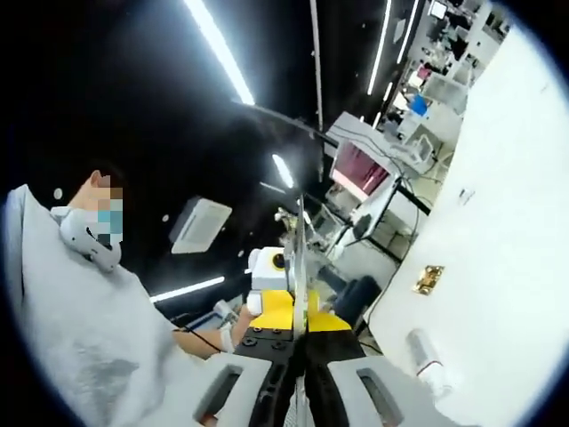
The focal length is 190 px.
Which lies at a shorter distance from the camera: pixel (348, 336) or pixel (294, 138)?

Pixel (348, 336)

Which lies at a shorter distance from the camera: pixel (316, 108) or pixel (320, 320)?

Pixel (320, 320)

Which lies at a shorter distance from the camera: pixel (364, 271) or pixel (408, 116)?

Pixel (364, 271)

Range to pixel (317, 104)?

3.4 m

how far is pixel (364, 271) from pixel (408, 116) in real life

2.5 m

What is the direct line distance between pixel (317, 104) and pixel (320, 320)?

4.2 m

